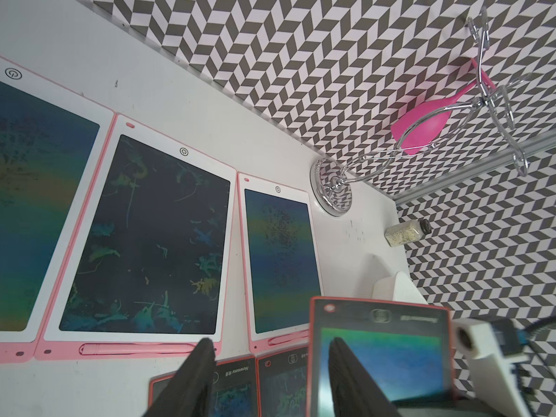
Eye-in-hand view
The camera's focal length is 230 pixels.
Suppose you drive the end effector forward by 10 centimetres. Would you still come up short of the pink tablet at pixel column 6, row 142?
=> yes
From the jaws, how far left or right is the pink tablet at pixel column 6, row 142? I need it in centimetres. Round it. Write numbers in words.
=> twenty-seven centimetres left
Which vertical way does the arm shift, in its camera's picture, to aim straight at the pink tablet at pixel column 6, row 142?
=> up
